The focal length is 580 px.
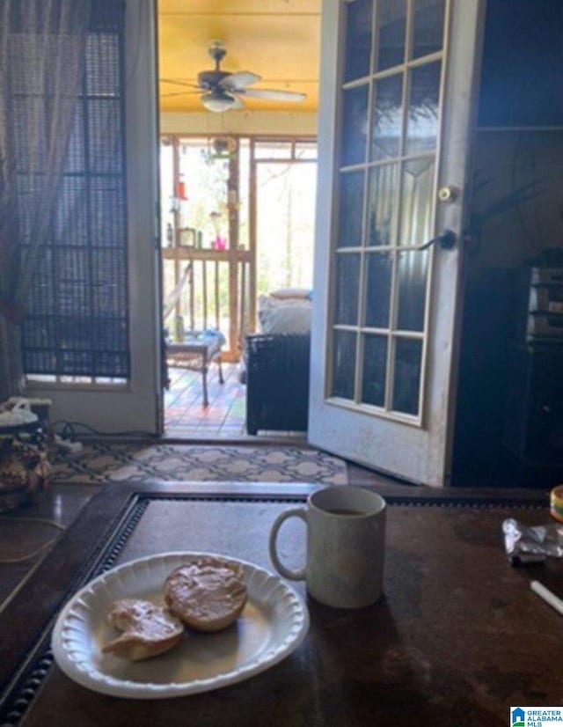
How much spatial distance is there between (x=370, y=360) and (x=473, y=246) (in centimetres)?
93

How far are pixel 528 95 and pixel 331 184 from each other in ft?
3.78

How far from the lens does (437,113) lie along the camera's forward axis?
2285 millimetres

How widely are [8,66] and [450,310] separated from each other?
235 cm

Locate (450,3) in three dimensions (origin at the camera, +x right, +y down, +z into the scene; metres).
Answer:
(0.63, -1.34, 2.18)

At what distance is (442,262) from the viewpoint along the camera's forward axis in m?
2.29

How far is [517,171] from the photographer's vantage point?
304 cm

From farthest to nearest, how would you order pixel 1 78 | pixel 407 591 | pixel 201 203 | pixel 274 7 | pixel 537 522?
pixel 201 203
pixel 274 7
pixel 1 78
pixel 537 522
pixel 407 591

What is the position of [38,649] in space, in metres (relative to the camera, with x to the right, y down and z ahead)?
(-0.24, 0.28, 0.58)

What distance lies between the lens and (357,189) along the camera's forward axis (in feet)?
8.65

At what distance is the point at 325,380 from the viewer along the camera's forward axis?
279 centimetres

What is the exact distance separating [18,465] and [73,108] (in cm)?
172

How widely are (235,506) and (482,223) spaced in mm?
2575

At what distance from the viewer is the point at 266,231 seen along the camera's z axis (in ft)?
20.1

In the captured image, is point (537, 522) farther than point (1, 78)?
No

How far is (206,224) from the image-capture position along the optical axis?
243 inches

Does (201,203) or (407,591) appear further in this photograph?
(201,203)

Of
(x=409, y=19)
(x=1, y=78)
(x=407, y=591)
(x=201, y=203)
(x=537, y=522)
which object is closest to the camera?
(x=407, y=591)

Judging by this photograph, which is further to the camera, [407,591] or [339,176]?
[339,176]

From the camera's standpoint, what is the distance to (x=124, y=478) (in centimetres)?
255

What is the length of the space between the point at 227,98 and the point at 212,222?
1926mm

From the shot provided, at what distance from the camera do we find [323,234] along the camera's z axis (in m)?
2.74

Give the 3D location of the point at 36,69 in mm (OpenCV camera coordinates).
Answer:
(-1161, -1395, 2770)
